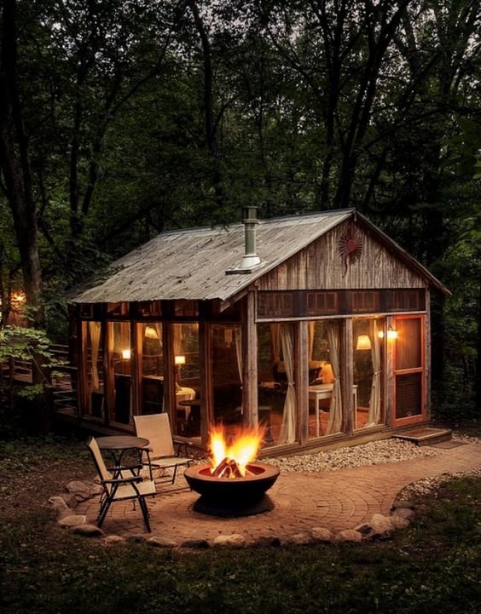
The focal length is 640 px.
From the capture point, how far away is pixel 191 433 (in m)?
11.2

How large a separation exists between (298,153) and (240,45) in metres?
3.44

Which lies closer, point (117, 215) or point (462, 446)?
point (462, 446)

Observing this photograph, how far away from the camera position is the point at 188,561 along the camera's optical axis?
20.0ft

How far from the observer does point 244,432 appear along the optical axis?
33.8 ft

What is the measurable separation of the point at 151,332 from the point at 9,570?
6332 millimetres

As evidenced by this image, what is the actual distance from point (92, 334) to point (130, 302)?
5.15 ft

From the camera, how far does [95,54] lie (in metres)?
15.8

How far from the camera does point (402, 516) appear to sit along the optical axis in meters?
7.56

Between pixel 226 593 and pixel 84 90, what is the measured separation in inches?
397

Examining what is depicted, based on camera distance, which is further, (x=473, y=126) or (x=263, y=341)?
(x=263, y=341)

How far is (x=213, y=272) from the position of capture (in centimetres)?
1078

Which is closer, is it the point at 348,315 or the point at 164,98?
the point at 348,315

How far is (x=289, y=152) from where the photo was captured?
769 inches

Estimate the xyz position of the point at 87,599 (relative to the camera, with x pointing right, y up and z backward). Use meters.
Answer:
(-1.23, -2.35, -5.14)

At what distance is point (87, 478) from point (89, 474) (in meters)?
0.20

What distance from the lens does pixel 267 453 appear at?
10555 mm

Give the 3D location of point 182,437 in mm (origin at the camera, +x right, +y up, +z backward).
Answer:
(-1008, -2286, -11195)

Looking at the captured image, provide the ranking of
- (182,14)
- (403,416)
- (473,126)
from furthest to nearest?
(182,14) > (403,416) > (473,126)

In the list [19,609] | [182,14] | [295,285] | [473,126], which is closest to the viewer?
[473,126]

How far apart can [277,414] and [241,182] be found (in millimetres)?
6338

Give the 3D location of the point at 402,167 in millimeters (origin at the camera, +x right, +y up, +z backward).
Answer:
(4393, 3782, -17281)

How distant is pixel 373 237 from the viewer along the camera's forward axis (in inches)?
478
